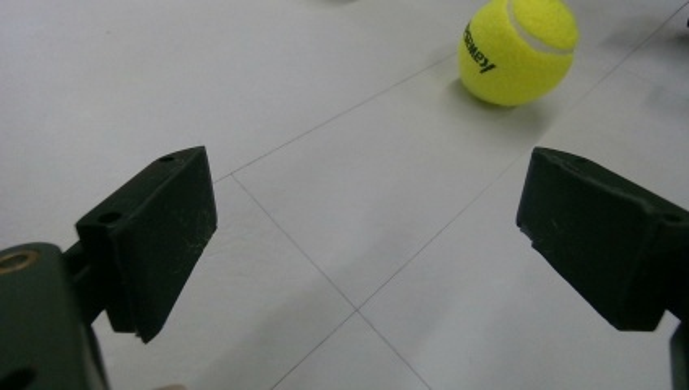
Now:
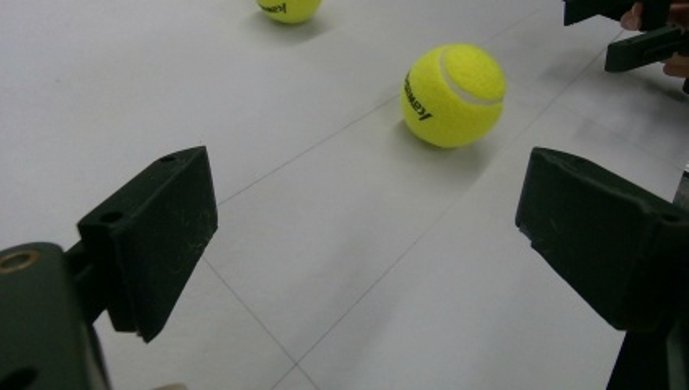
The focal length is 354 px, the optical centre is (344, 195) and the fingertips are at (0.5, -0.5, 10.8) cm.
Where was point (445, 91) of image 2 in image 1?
[513, 38]
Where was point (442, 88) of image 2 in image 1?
[510, 35]
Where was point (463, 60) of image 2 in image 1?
[535, 5]
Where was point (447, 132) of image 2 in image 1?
[511, 85]
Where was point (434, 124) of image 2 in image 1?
[497, 76]
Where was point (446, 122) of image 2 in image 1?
[511, 74]
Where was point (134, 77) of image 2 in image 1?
[180, 32]
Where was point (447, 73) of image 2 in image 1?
[516, 19]
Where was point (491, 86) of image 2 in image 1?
[564, 34]
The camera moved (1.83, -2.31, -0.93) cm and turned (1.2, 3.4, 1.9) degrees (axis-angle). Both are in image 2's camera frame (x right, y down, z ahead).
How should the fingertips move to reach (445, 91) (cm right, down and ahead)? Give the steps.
Same point in image 1: (513, 38)
Lens distortion: small
Without the rotation = (513, 38) rotated by (-1.2, -3.4, -1.9) degrees = (482, 46)
Disparity in y = 46 - 91 = -45 px
Pixels from centre = 46 - 195 = -149 px
Depth = (focal length * move down - pixels from centre * move ahead) / disparity = (354 * (-2.31) - (-149) * (-0.93)) / (-45) = (-817.74 - 138.57) / (-45) = -956.31 / (-45) = 21.3 cm
Right of the camera = (x - centre x) * depth / focal length = (445 - 344) * 21.3 / 354 = 6.1 cm
Down from the camera = (y - centre y) * depth / focal length = (91 - 195) * 21.3 / 354 = -6.3 cm
From the fingertips = (right, down, depth) - fingertips = (6.1, -6.3, 21.3) - (0.5, -0.5, 10.8) = (5.6, -5.8, 10.5) cm
Between the fingers? no
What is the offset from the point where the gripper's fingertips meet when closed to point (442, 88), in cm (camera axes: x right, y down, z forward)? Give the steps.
Same point in image 1: (510, 35)
Lens distortion: small
Without the rotation = (510, 35) rotated by (-1.2, -3.4, -1.9) degrees = (479, 43)
Disparity in y = 43 - 88 = -45 px
Pixels from centre = 43 - 195 = -152 px
Depth = (focal length * move down - pixels from centre * move ahead) / disparity = (354 * (-2.31) - (-152) * (-0.93)) / (-45) = (-817.74 - 141.36) / (-45) = -959.1 / (-45) = 21.3 cm
Right of the camera = (x - centre x) * depth / focal length = (442 - 344) * 21.3 / 354 = 5.9 cm
Down from the camera = (y - centre y) * depth / focal length = (88 - 195) * 21.3 / 354 = -6.4 cm
From the fingertips = (right, down, depth) - fingertips = (5.9, -6.4, 21.3) - (0.5, -0.5, 10.8) = (5.4, -5.9, 10.5) cm
Between the fingers? no
